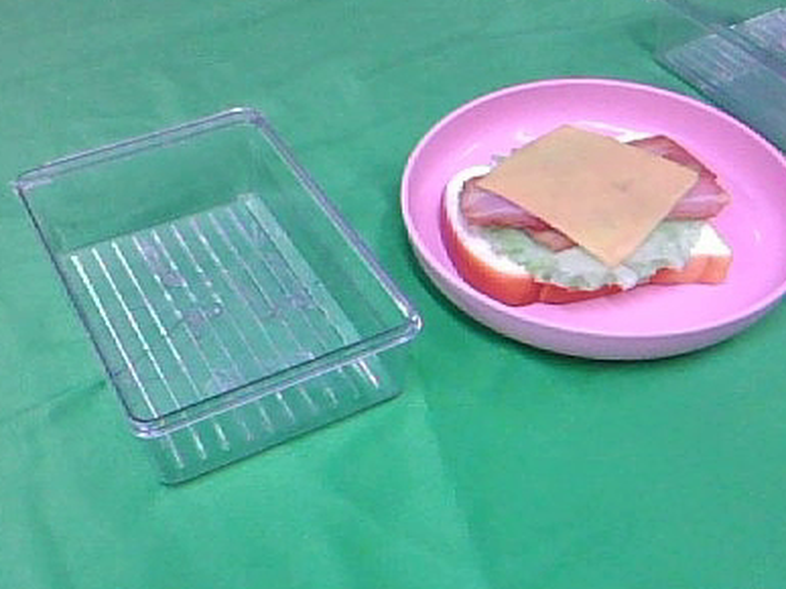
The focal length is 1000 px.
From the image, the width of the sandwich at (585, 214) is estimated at 6 inches.
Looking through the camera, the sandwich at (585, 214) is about 20 inches away.
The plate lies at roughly 21 inches from the camera.
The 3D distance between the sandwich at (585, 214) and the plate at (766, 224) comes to 4 inches.
